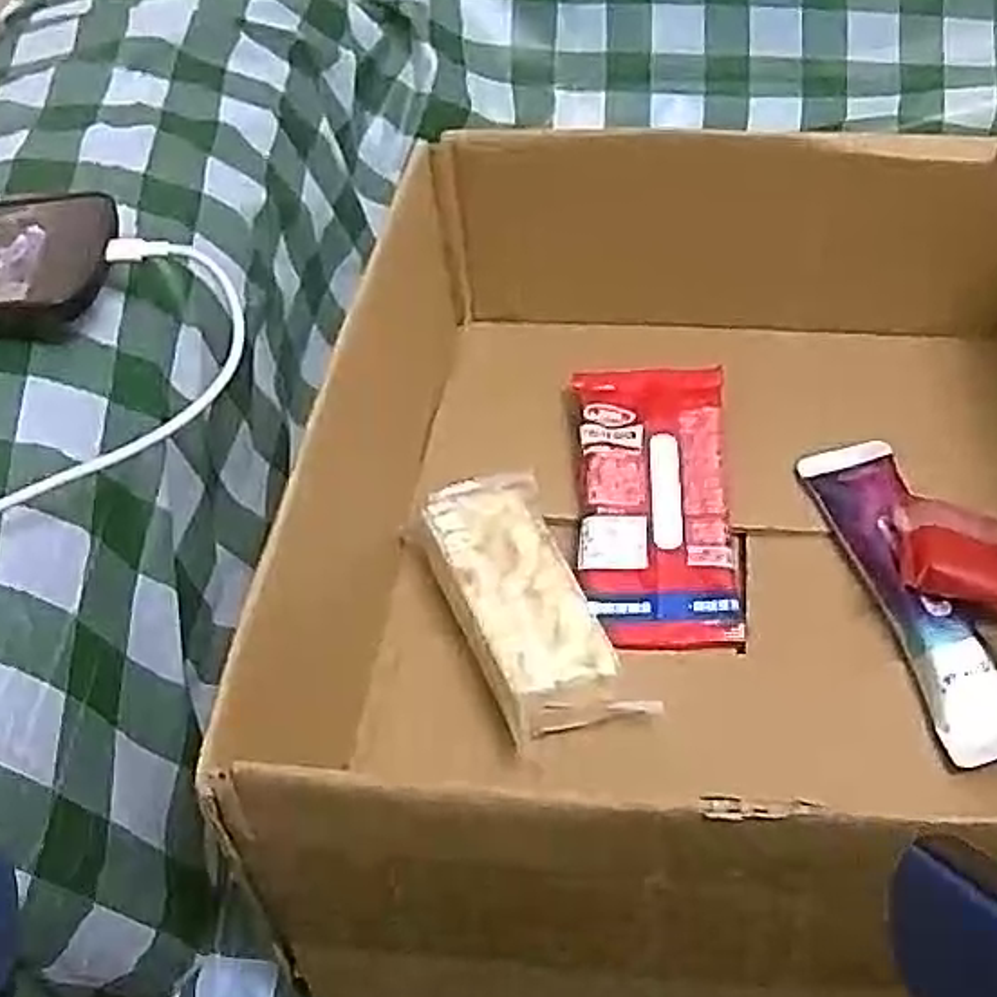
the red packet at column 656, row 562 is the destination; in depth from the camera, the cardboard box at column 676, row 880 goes farther
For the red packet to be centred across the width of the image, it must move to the left.
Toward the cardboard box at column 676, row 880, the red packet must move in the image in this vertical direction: down.
